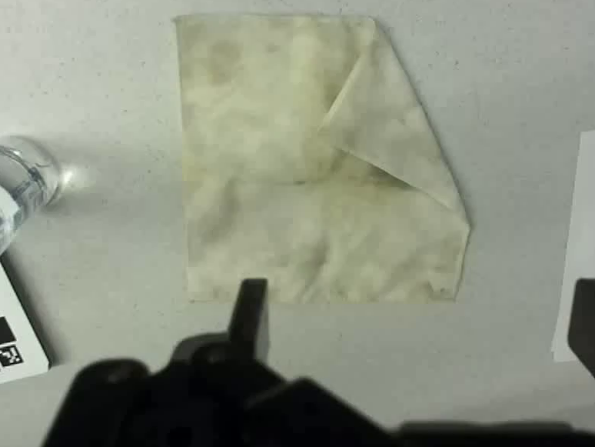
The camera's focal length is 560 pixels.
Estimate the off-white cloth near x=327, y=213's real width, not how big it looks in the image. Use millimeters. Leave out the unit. 245
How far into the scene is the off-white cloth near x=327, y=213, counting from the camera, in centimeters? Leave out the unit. 55.6
